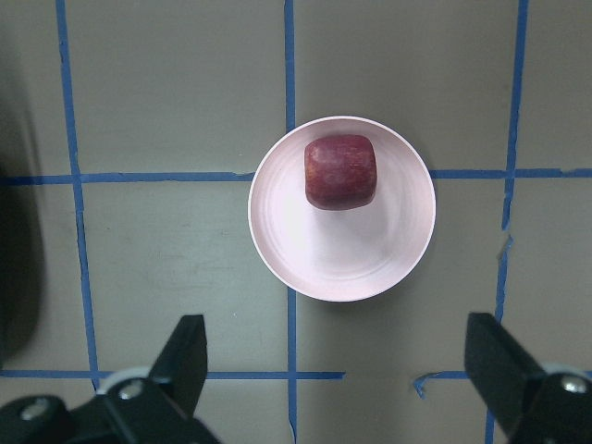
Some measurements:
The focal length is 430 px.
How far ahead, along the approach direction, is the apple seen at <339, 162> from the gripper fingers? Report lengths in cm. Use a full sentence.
The remaining forward travel before the fingers are even with the apple seen at <339, 162> is 24.9 centimeters.
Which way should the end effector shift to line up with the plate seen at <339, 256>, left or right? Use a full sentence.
To line up with the plate seen at <339, 256>, the gripper must shift right.
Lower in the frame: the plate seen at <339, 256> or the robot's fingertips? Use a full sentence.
The robot's fingertips are lower in the frame.
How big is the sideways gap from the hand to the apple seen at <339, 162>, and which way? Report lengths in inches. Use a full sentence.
The TCP must translate sideways to align with the apple seen at <339, 162>, by 0.6 inches right.
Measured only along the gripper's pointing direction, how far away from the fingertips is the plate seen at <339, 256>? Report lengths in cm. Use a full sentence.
In the pointing direction, the distance still to close between the jaws and the plate seen at <339, 256> is 31.8 centimeters.
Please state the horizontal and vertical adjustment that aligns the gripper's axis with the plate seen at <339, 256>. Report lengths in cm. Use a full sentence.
To center the plate seen at <339, 256> on the tool axis, the gripper moves 2.2 centimeters right and 6.8 centimeters down.
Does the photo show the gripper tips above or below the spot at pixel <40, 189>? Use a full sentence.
The gripper tips appear below the spot at pixel <40, 189> in the photo.
